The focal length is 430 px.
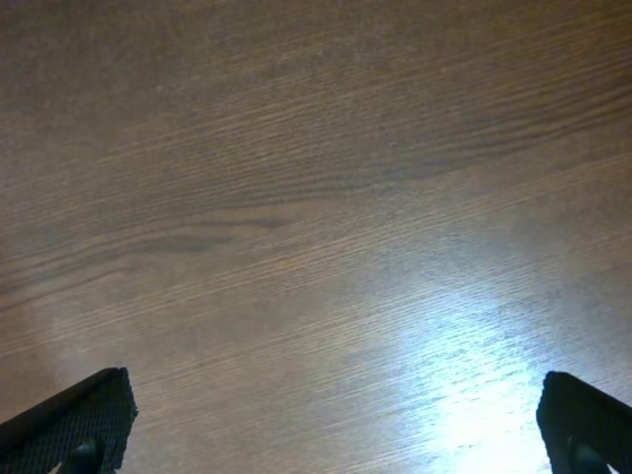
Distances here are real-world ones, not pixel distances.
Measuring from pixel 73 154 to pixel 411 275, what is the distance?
22.0cm

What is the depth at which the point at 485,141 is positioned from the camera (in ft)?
0.88

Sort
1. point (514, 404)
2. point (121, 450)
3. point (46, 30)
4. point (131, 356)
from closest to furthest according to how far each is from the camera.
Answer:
point (121, 450) < point (46, 30) < point (131, 356) < point (514, 404)

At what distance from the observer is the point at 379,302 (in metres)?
0.28

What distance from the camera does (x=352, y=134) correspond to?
0.864 ft

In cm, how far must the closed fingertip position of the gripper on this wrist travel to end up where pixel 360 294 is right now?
18.7

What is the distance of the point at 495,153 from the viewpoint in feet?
0.89

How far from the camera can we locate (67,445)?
0.07 meters

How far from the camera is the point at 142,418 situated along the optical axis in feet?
0.93

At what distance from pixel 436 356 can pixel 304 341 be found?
9.1 cm

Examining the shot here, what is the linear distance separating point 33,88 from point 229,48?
0.373ft

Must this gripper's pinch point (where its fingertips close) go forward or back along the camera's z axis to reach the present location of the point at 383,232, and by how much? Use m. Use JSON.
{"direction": "forward", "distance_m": 0.179}

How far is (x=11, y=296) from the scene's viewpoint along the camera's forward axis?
266mm

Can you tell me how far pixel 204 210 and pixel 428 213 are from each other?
141 millimetres

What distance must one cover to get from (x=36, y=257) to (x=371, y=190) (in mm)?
209

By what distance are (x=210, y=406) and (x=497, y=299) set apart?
206 millimetres

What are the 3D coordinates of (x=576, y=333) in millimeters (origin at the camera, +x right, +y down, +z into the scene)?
(186, 69, 296)

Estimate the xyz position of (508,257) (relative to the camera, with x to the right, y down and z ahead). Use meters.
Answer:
(0.130, 0.014, 0.283)

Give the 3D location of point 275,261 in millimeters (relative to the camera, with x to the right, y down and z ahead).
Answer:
(-25, 15, 273)

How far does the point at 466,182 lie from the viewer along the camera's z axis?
0.27 meters

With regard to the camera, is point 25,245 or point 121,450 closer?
point 121,450

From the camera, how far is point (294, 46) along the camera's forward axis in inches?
9.96

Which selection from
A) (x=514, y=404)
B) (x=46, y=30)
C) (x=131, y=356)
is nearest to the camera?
(x=46, y=30)

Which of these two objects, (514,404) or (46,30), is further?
(514,404)

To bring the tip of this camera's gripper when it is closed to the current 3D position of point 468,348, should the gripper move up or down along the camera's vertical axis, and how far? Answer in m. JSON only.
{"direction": "down", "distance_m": 0.043}

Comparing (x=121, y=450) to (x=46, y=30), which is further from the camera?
(x=46, y=30)

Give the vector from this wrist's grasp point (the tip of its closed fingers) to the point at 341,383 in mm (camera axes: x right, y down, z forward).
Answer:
(14, 65, 195)
